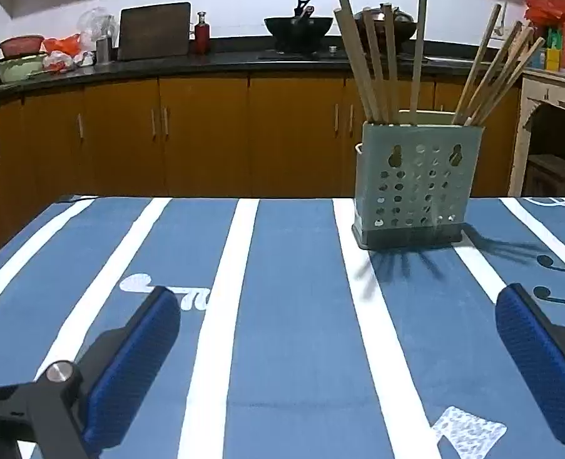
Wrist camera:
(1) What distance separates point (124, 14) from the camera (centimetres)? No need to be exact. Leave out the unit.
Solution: 176
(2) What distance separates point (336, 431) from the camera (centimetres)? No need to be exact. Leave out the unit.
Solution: 22
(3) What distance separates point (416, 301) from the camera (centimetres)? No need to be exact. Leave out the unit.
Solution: 34
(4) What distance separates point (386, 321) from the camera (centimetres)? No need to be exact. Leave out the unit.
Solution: 32
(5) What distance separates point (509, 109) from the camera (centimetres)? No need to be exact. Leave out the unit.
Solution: 140
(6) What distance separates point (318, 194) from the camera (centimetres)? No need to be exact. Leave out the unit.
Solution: 165
